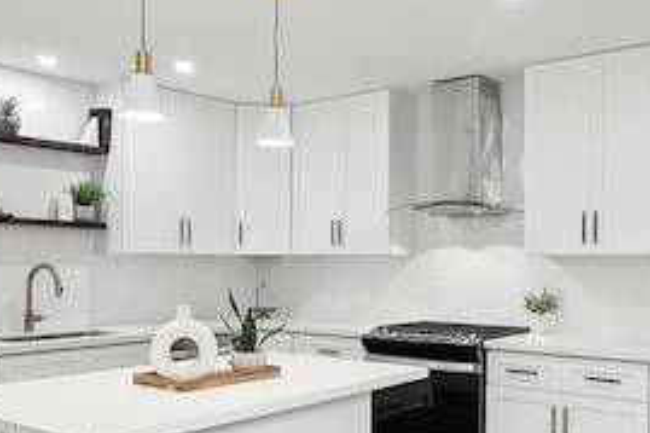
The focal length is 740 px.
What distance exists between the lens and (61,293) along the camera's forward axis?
15.8ft

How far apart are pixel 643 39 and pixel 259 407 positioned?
290cm

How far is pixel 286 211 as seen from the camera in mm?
5569

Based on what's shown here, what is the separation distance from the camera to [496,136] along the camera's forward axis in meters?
4.75

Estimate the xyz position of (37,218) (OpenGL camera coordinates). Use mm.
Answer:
(-1768, -26, -4652)

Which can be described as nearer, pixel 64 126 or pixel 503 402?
pixel 503 402

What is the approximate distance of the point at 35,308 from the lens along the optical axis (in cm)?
468

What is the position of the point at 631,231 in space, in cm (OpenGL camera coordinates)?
(168, -9, -398)

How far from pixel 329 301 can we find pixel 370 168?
124 centimetres

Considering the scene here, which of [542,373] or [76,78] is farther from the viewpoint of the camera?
[76,78]

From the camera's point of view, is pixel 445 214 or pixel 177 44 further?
pixel 445 214

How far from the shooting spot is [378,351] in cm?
451

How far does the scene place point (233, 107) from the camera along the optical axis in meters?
5.67

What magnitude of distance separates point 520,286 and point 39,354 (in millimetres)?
2922

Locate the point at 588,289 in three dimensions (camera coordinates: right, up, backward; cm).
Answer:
(162, -45, -447)

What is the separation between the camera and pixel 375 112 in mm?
5134

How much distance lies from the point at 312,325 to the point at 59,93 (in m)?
2.31

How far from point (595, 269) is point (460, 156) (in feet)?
3.56

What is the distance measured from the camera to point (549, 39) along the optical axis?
13.1 ft

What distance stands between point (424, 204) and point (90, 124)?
228cm

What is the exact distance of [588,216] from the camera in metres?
4.14
